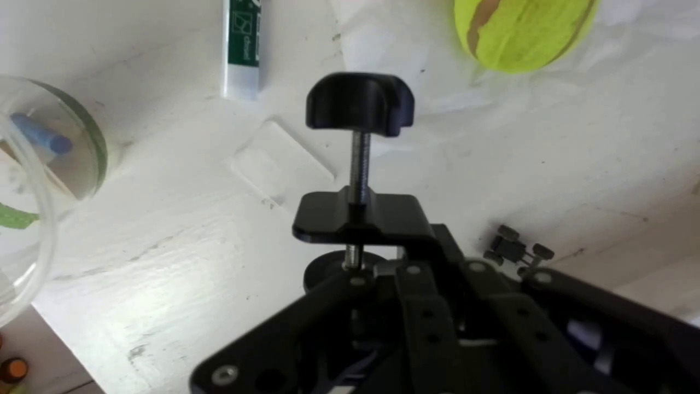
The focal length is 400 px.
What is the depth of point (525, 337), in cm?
8.9
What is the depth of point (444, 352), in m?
0.08
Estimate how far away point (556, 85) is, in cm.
23.1
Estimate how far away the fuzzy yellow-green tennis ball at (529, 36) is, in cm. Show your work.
True span ~ 5.3 cm
Edge pixels: (459, 36), (584, 36)
Apparent span = 584 - 459 = 125 px
Depth = focal length * true span / apparent span = 400 * 5.3 / 125 = 17.0 cm
